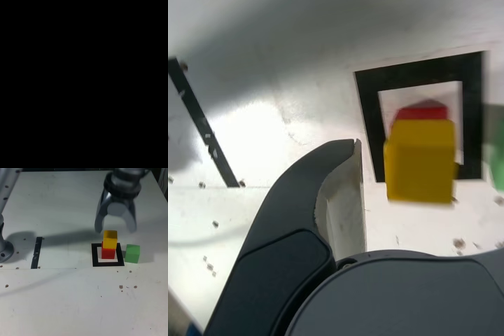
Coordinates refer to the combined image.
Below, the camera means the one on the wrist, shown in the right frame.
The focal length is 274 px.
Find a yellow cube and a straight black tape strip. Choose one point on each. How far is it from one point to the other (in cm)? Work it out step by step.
Yellow cube: pixel (421, 160), depth ≈ 16.2 cm
Straight black tape strip: pixel (201, 122), depth ≈ 29.0 cm
Difference across the image ≈ 21.0 cm
Depth difference = 29.0 − 16.2 = 12.8 cm
Distance = √(difference across the image² + depth difference²) = √(21.0² + 12.8²) = 24.6 cm
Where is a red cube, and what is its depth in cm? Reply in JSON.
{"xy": [421, 112], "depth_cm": 21.3}
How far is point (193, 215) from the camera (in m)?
0.38
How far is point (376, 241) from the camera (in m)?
0.31
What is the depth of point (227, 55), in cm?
24.2
